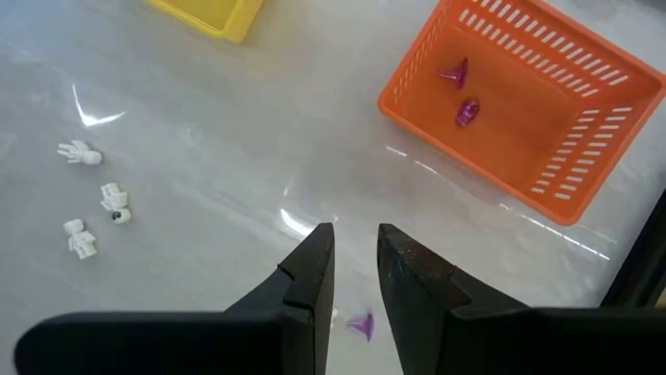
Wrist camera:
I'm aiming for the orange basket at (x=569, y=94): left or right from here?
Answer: That's right.
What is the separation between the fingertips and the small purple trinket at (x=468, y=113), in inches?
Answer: The gap is 8.0 inches.
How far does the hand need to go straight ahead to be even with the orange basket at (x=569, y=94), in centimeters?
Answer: 17.8 centimeters along the approach axis.
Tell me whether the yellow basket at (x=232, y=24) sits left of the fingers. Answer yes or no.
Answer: yes
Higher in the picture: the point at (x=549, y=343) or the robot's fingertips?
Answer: In the picture, the robot's fingertips appear higher than the point at (x=549, y=343).
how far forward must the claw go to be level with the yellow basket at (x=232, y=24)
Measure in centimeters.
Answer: Approx. 15.5 centimeters.
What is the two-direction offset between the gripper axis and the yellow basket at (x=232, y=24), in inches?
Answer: It's 3.0 inches to the left and 3.1 inches up.
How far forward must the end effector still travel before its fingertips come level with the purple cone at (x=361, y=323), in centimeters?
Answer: About 13.3 centimeters.
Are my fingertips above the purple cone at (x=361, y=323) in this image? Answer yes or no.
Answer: Yes.
